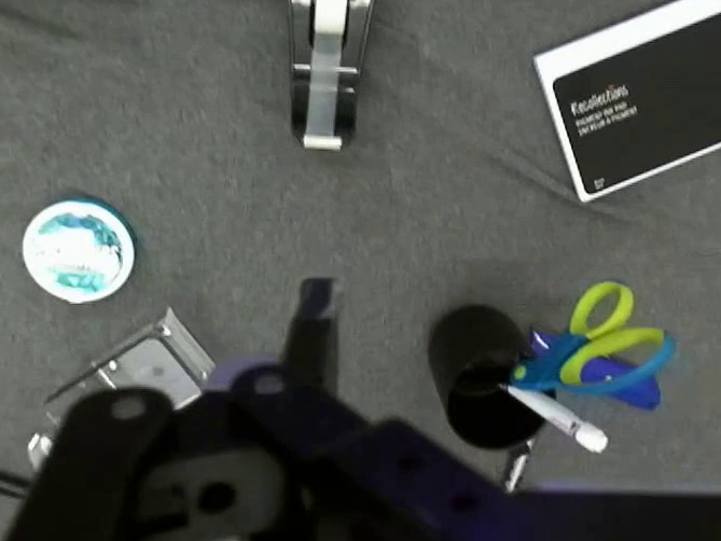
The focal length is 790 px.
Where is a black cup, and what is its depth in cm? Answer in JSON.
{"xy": [479, 344], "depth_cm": 59.2}
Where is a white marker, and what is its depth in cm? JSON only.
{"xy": [540, 403], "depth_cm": 57.0}
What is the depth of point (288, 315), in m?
0.646
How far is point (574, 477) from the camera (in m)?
0.727
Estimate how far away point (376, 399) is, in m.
0.680
